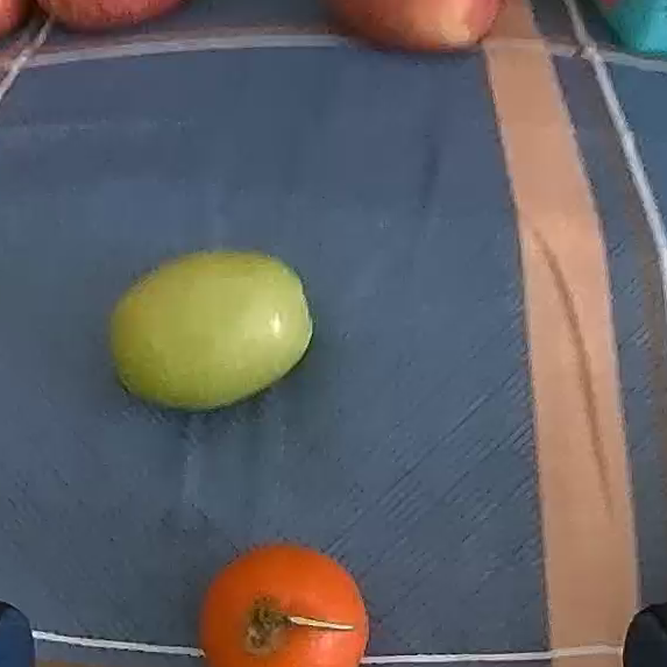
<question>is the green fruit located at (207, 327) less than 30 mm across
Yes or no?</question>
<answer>No.</answer>
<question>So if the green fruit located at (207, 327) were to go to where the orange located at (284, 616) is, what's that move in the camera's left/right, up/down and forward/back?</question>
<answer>19 mm to the right, 60 mm down and 28 mm back.</answer>
